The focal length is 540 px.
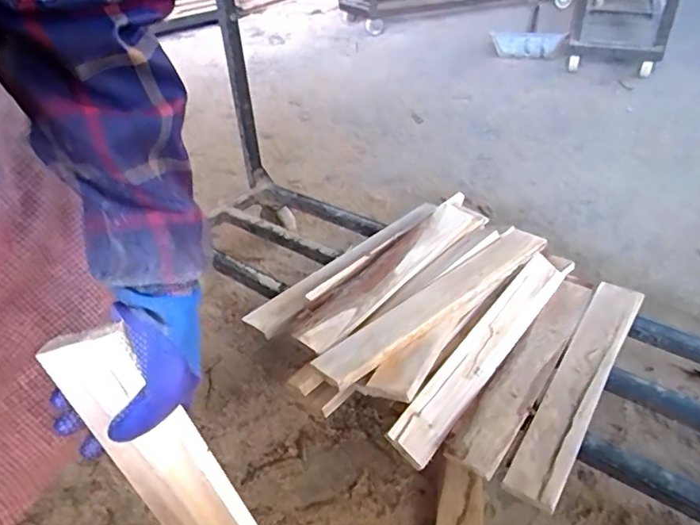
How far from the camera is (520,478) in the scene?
30.04 inches

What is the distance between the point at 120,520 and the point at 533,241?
3.031 ft

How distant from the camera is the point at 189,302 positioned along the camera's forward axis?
16.17 inches

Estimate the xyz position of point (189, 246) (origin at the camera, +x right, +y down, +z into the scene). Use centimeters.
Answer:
(-11.8, -1.2, 39.4)

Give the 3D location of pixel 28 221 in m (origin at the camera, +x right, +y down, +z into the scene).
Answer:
(-0.306, -0.039, 0.515)

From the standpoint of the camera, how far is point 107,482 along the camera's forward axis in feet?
3.301

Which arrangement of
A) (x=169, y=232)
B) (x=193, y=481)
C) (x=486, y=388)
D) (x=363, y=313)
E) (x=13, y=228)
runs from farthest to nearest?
(x=363, y=313)
(x=486, y=388)
(x=13, y=228)
(x=193, y=481)
(x=169, y=232)

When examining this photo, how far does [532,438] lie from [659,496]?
0.641 ft

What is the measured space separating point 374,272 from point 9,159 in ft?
2.083

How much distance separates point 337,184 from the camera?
203.3 centimetres

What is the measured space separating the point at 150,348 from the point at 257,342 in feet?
3.061

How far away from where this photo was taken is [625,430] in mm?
1038

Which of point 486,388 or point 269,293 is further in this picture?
point 269,293

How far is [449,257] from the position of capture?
1.121 m

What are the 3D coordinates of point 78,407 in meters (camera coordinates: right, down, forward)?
(-0.213, 0.113, 0.423)

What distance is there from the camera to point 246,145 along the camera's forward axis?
1579 millimetres

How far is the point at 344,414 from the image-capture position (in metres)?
1.096

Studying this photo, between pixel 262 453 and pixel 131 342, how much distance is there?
72.3 centimetres

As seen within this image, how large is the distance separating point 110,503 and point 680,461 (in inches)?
41.54

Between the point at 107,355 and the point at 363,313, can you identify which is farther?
the point at 363,313

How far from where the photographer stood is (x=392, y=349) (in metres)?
0.863

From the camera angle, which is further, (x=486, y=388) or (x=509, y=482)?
(x=486, y=388)

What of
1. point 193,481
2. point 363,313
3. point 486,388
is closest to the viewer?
point 193,481
